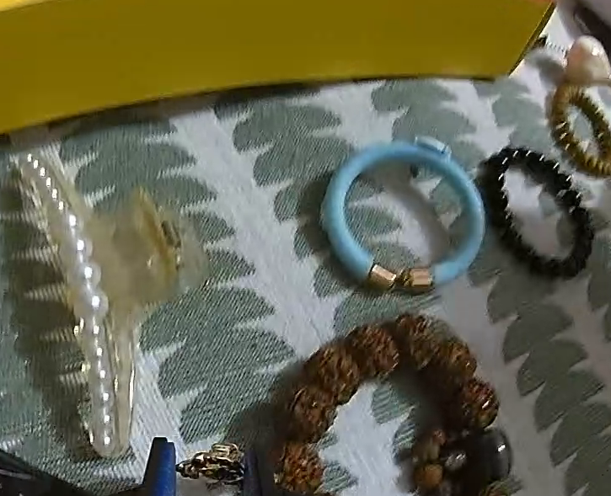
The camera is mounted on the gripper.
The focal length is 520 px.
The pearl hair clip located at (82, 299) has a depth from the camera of 0.140 m.
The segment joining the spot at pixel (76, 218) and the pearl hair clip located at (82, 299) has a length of 0.028 m.
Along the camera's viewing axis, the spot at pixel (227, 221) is 0.189 m out.
